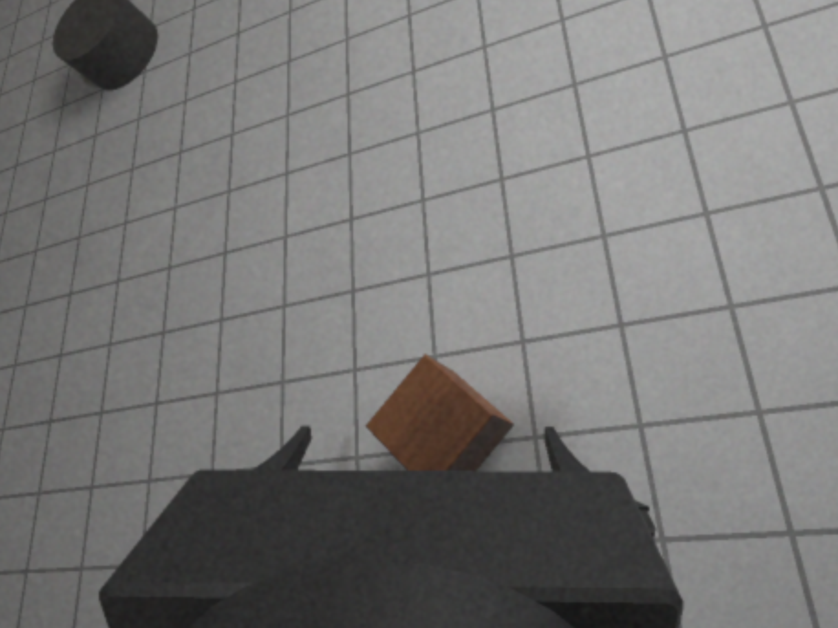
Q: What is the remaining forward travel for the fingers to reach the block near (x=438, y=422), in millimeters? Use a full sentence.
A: Projected onto the approach axis, the distance from the fingertips to the block near (x=438, y=422) comes to 11 mm.
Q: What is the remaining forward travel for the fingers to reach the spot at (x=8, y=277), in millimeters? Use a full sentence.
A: Projected onto the approach axis, the distance from the fingertips to the spot at (x=8, y=277) comes to 162 mm.
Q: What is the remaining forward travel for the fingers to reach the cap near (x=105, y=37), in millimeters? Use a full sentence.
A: Projected onto the approach axis, the distance from the fingertips to the cap near (x=105, y=37) comes to 200 mm.
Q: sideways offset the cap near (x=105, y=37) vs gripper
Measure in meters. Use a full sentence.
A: With respect to the gripper tips, the lateral displacement of the cap near (x=105, y=37) is 0.194 m left.
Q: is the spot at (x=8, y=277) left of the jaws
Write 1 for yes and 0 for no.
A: 1
